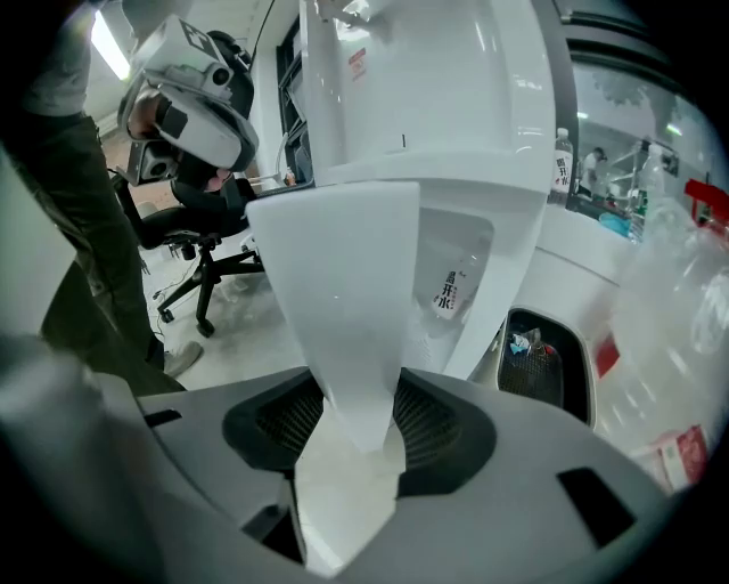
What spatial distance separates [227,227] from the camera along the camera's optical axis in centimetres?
52.1

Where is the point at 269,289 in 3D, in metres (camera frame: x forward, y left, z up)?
(0.765, 0.428, -0.018)

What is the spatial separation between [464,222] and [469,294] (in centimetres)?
12.4

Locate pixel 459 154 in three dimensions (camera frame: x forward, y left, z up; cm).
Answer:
(9.2, -7.0, 9.1)

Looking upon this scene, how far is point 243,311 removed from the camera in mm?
631

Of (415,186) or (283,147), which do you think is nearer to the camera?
(415,186)

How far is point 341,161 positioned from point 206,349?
0.702 metres

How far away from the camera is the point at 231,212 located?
49.2cm

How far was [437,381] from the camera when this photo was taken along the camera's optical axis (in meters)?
0.069

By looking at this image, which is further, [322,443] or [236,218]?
[236,218]

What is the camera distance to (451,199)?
0.144 m

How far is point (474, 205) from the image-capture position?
13.0 centimetres

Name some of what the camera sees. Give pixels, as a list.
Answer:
- door (342,295)

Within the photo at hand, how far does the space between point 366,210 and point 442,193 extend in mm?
147

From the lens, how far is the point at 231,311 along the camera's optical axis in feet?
2.080

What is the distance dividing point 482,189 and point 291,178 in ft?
6.404

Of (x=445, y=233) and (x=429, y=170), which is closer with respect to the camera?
(x=429, y=170)

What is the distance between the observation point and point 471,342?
0.196 meters
